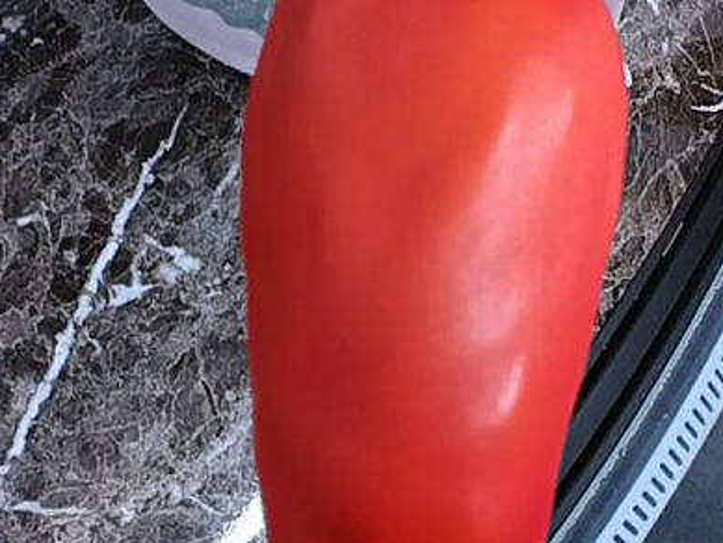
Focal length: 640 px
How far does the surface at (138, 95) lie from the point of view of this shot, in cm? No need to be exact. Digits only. 27
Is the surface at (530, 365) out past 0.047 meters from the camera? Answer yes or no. Yes.
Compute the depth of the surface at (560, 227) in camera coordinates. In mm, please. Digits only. 57
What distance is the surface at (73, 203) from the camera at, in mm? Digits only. 258
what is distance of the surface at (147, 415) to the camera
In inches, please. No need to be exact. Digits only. 11
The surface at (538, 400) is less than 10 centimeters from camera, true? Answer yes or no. Yes.
